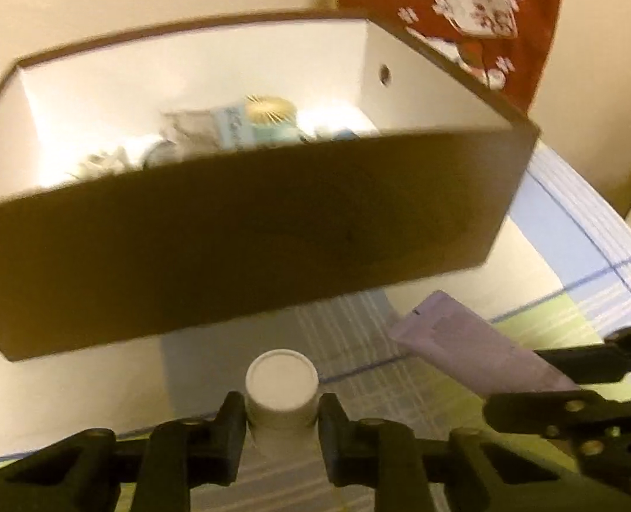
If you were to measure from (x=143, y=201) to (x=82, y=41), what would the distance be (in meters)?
0.251

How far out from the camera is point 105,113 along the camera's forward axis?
14.54 inches

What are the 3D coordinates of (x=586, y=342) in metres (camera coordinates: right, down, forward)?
(0.198, 0.058, 0.269)

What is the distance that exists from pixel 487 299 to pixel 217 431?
23.9 centimetres

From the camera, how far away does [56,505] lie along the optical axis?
2.12 inches

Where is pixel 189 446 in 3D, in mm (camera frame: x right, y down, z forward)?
(-29, 44, 91)

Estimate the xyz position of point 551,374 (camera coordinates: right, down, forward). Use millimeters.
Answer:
(110, 52, 177)

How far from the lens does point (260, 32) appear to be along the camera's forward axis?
36.7cm

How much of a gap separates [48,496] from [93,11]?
551 mm

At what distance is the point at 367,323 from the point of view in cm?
26.9

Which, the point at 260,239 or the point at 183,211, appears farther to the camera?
the point at 260,239

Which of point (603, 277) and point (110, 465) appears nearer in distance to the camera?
point (110, 465)

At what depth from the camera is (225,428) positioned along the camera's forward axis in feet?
0.340

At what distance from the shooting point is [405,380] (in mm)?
242

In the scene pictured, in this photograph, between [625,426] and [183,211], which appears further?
[183,211]

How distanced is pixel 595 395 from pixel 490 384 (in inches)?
2.23

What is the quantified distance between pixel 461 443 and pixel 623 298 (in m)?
0.315

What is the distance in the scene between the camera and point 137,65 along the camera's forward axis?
0.349 metres

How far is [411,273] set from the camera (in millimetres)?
289

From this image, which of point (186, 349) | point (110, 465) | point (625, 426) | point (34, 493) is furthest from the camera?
point (186, 349)

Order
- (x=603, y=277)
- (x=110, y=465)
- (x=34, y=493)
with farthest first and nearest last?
1. (x=603, y=277)
2. (x=110, y=465)
3. (x=34, y=493)

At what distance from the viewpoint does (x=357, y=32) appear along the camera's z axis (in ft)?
1.298

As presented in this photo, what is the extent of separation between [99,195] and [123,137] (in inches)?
10.36
